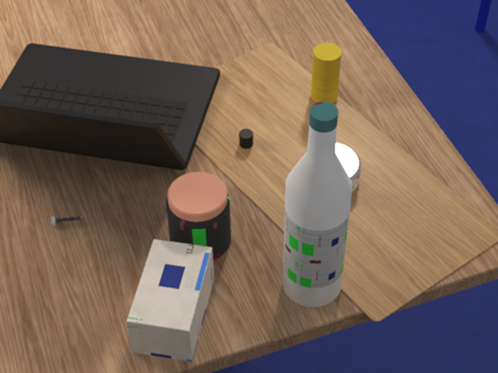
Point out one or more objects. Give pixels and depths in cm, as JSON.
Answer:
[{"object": "laptop", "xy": [106, 94], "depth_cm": 141.7}, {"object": "bolt", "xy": [63, 219], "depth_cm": 125.4}]

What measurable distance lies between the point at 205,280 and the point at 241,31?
0.566 metres

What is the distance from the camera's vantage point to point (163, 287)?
1.103 metres

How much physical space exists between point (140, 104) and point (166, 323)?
17.44 inches

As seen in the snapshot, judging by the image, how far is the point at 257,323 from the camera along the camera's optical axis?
1.148m

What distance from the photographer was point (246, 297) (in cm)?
117.5

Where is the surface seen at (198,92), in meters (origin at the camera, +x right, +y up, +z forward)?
(-0.079, 0.146, 1.421)

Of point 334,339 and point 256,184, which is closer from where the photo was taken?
point 256,184

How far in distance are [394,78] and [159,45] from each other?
0.389 m

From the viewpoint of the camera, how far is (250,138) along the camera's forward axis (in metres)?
1.340

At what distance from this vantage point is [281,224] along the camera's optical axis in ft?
4.115

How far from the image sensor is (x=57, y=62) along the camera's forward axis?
147.1 cm

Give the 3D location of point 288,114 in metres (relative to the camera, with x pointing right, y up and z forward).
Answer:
(0.060, 0.110, 1.402)

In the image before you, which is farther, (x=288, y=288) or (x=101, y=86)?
(x=101, y=86)

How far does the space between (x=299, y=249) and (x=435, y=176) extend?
0.319m

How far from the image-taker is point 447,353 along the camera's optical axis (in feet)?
6.203

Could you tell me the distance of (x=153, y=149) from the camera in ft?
4.045

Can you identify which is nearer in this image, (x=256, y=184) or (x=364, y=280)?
(x=364, y=280)
